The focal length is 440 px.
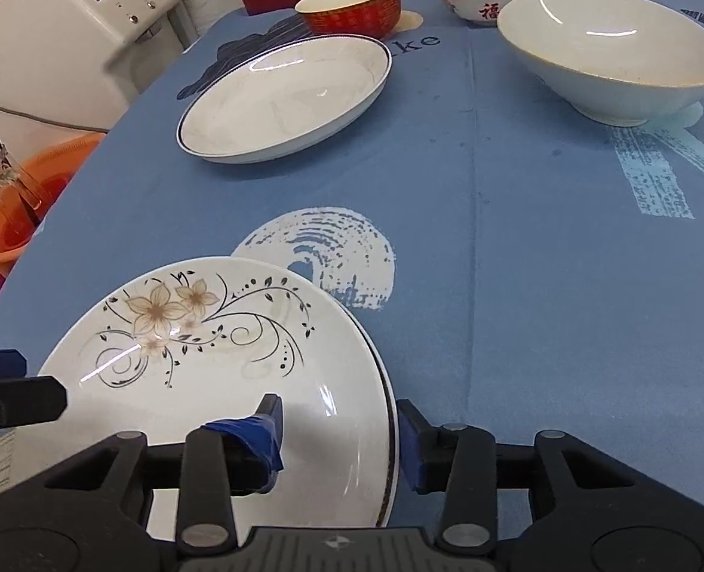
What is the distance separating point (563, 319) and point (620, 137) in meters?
0.144

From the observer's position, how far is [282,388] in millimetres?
158

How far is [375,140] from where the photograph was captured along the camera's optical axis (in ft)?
0.940

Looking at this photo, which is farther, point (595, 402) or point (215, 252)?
point (215, 252)

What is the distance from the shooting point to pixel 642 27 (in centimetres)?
23.3

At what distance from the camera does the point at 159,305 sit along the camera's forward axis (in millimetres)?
184

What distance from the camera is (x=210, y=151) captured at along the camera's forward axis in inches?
12.24

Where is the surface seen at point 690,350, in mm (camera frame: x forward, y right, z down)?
(150, 146, 27)

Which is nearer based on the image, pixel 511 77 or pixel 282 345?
pixel 282 345

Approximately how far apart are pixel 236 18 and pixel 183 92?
0.830 feet

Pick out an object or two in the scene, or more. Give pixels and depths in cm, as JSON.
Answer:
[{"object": "large white bowl", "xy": [611, 55], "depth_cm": 25.3}, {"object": "white blue-rimmed plate", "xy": [283, 94], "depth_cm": 35.1}, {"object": "white floral plate", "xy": [220, 362], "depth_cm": 17.2}, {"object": "white appliance", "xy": [60, 22], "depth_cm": 46.9}]

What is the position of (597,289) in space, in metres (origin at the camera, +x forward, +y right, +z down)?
(0.180, 0.111, 0.001)

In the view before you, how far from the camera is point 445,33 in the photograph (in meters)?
0.370

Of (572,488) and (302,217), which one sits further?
(302,217)

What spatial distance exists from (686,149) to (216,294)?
28.5 cm

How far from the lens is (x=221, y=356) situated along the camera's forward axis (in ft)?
0.567

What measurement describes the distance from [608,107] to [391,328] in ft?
0.566

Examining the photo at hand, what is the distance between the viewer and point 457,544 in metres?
0.054
